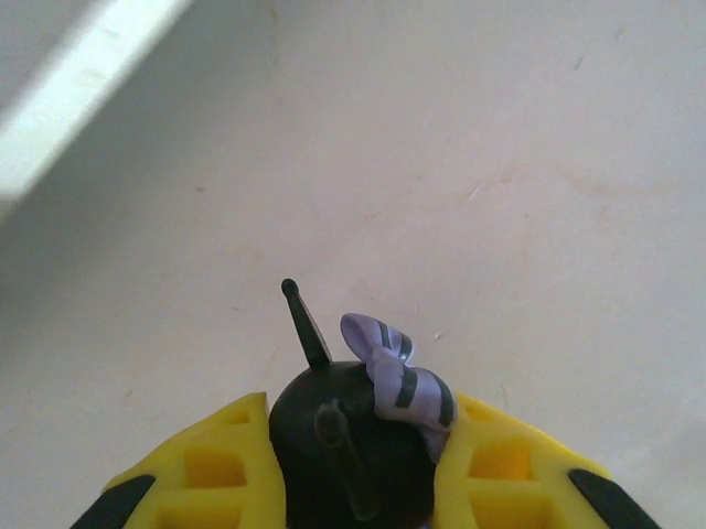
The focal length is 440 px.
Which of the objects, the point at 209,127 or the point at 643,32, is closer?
the point at 643,32

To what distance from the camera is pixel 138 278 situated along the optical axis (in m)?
0.157

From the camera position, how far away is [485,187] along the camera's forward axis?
13.5 cm

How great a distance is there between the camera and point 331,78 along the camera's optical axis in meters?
0.145

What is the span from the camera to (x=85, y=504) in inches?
6.25

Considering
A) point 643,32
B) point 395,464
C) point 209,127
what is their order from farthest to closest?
point 209,127, point 643,32, point 395,464

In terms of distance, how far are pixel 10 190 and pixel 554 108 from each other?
0.489 ft

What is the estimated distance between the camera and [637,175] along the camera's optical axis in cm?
12.6

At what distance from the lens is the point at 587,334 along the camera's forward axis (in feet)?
0.419

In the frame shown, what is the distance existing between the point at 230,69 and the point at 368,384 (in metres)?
0.126

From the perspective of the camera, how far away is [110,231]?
160 mm

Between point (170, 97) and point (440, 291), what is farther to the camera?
point (170, 97)

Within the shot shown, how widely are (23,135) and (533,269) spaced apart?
13.7cm

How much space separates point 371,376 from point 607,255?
0.295ft

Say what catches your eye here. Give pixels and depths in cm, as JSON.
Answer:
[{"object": "dark figurine", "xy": [359, 435], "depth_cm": 7.0}]

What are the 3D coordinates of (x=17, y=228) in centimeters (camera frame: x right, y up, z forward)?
(-13.2, 1.4, 16.8)

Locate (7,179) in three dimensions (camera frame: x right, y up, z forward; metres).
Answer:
(-0.081, 0.020, 0.100)

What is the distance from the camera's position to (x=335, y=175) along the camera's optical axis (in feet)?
0.473
